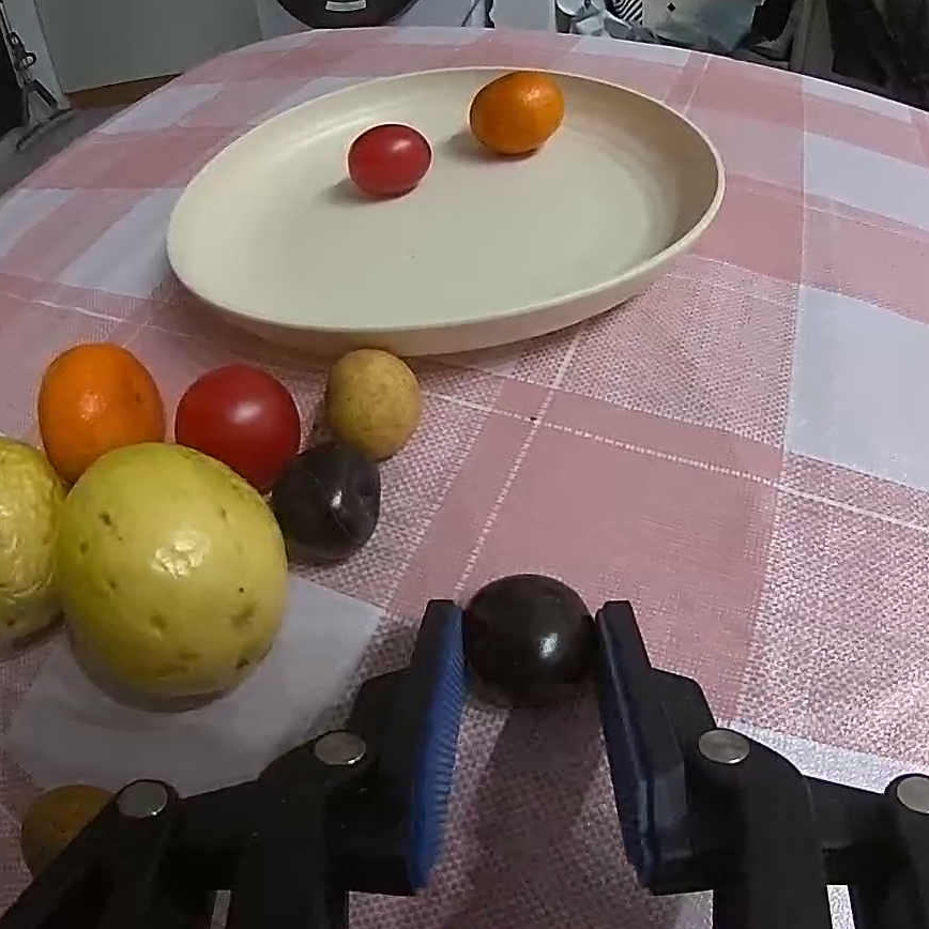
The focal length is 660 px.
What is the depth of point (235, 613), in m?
0.106
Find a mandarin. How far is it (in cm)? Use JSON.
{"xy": [518, 111], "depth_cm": 23.8}
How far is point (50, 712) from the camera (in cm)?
11.9
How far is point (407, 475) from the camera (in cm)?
16.2
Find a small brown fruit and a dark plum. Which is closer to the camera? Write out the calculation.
Small brown fruit: at (374, 400), depth ≈ 15.0 cm
Dark plum: at (531, 636), depth ≈ 11.5 cm
Comparison: 11.5 < 15.0
Answer: dark plum
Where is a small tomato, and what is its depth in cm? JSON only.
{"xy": [390, 160], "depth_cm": 22.7}
